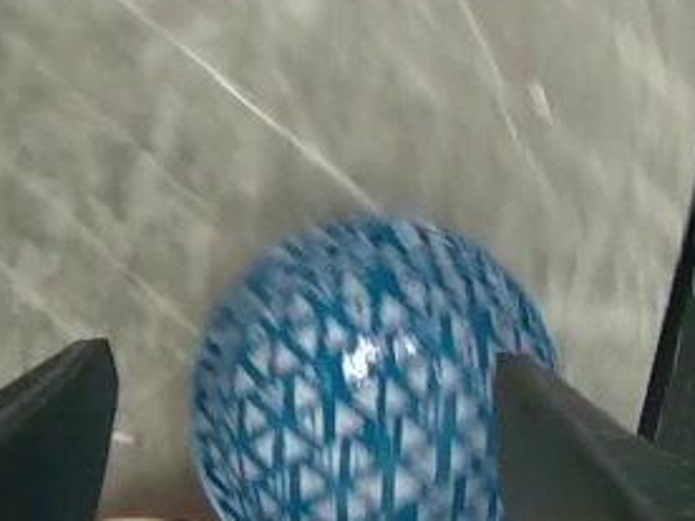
[request] Distance between the spot at <409, 245> and the blue lattice bowl at <358, 436> please
Measure in cm. Roughly is fine.
[reply] About 6 cm apart.
[request] Could you estimate how far the blue lattice bowl at <358, 436> is from the camera in cm? Roughly is fine.
[reply] It's about 26 cm away.
[request] Say which is nearer to the lens: the spot at <409, 245> or the spot at <650, 376>.
[reply] It's the spot at <409, 245>.
[request] Estimate how far the spot at <210, 147> lies from the spot at <358, 8> in the physical scene. Measure in cm. Roughly is fine.
[reply] Roughly 8 cm.
[request] What's the straight distance from the spot at <333, 184> over to the spot at <650, 205> in cm? Roughly is fine.
[reply] Approximately 13 cm.
[request] How far is the spot at <358, 8> from me, looking through this camera in cm? Roughly is fine.
[reply] 38 cm from the camera.
[request] How far does the spot at <504, 132> sit from the spot at <650, 376> in cm? Roughly is fine.
[reply] Approximately 11 cm.
[request] Give me the range from the camera to the spot at <333, 184>. Measure in cm. Roughly is fine.
[reply] Roughly 37 cm from the viewpoint.
